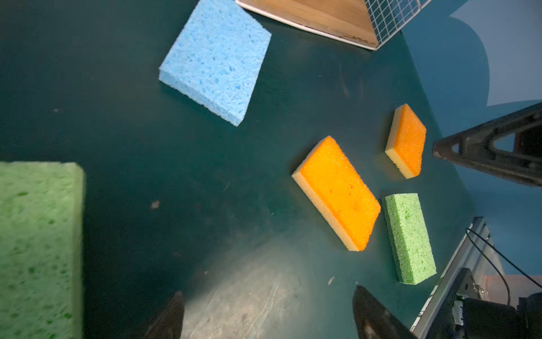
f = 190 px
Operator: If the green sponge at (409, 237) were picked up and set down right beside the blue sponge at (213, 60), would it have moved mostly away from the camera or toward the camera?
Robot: Toward the camera.
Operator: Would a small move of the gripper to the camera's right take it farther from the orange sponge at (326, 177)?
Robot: No.
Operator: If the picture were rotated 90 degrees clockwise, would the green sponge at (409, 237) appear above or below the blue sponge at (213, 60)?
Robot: Below.
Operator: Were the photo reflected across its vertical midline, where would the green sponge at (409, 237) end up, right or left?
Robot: Left.
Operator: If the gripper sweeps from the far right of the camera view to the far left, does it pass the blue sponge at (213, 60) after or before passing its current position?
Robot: After.
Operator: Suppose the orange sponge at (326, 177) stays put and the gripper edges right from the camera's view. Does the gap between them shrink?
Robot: Yes.
